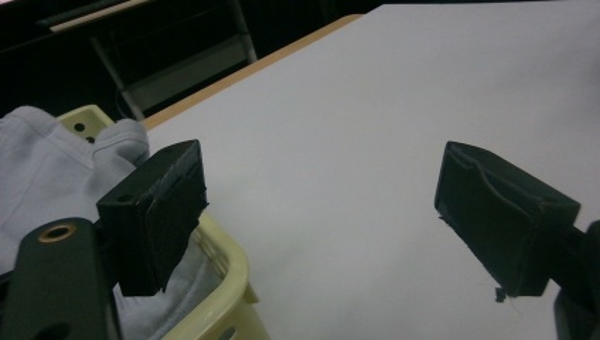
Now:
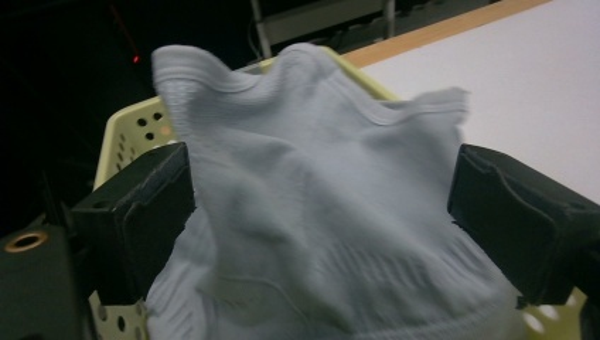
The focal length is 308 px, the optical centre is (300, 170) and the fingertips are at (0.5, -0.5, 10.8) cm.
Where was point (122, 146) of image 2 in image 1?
out of view
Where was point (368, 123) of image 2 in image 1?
[87, 171]
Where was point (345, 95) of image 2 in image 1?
[63, 149]
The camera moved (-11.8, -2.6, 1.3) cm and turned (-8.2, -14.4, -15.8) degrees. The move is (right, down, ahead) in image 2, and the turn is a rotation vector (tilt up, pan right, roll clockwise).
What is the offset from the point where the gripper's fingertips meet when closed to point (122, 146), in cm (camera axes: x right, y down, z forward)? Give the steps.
In image 1: out of view, so can't triangulate
Estimated depth ≈ 25.8 cm
Right of the camera = (x - centre x) · depth / focal length = (122 - 300) · 25.8 / 308 = -14.9 cm
Down from the camera = (y - centre y) · depth / focal length = (146 - 170) · 25.8 / 308 = -2.0 cm
From the fingertips = (right, down, depth) - fingertips = (-14.9, -2.0, 25.8) - (0.5, -0.5, 10.8) = (-15.4, -1.5, 15.0) cm
Would closing now pinch that exact spot? no
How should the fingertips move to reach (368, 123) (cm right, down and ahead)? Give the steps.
In image 1: (87, 171)
Lens distortion: small
With the camera's turn undone = (87, 171) rotated by (8.2, 14.4, 15.8) degrees = (195, 87)
Parallax in x = 195 - 368 = -173 px
Pixels from centre = 195 - 300 = -105 px
Depth = (focal length · move right - pixels from centre · move ahead) / parallax = (308 · (-11.8) - (-105) · 1.3) / (-173) = (-3634.4 - (-136.5)) / (-173) = -3497.9 / (-173) = 20.2 cm
Right of the camera = (x - centre x) · depth / focal length = (368 - 300) · 20.2 / 308 = 4.5 cm
Down from the camera = (y - centre y) · depth / focal length = (123 - 170) · 20.2 / 308 = -3.1 cm
From the fingertips = (right, down, depth) - fingertips = (4.5, -3.1, 20.2) - (0.5, -0.5, 10.8) = (4.0, -2.6, 9.4) cm
Would closing now pinch that exact spot? no
